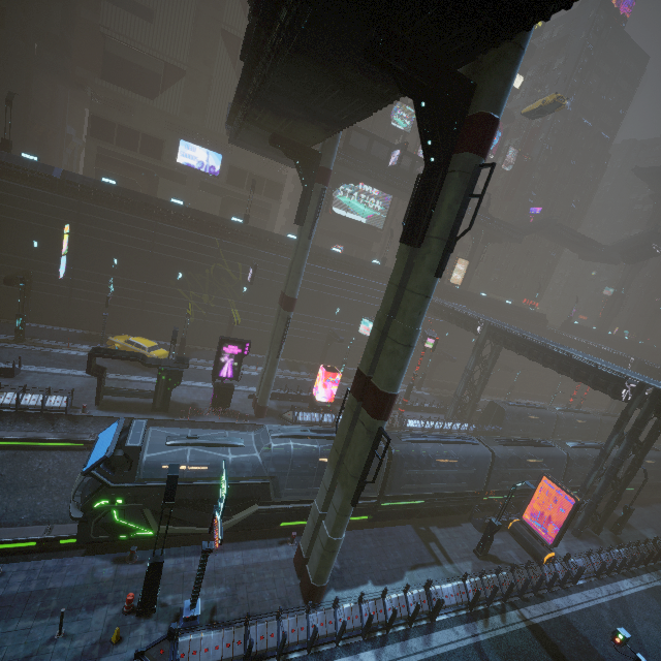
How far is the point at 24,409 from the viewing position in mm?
19906

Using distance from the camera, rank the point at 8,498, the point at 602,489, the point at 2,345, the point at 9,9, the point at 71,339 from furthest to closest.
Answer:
the point at 9,9 → the point at 71,339 → the point at 2,345 → the point at 602,489 → the point at 8,498

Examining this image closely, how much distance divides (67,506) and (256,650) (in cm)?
1154

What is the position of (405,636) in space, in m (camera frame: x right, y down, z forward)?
(3.16, 12.92, 13.95)

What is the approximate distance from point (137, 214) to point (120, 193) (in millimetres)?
2132

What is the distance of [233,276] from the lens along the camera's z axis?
35.6 metres

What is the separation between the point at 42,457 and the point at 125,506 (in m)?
9.38

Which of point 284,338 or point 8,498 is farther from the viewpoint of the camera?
point 284,338

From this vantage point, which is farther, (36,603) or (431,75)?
(36,603)

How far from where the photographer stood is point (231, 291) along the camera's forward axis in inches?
1426

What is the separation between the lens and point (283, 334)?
80.3ft

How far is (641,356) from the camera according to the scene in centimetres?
6981

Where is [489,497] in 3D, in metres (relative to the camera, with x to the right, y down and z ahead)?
(10.80, 11.36, 22.52)

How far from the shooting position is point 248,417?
26156 millimetres

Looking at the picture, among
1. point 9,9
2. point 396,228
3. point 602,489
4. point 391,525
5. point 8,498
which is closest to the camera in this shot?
point 8,498

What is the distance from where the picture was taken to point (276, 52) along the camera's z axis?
11.6 m

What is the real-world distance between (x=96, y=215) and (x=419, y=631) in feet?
123

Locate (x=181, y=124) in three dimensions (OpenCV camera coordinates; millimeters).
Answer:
(-19883, -27451, 44031)

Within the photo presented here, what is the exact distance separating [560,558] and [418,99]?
27173 millimetres

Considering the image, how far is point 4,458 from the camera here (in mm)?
17750

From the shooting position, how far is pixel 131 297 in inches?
1299

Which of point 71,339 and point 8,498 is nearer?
point 8,498

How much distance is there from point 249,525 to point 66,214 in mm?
30226
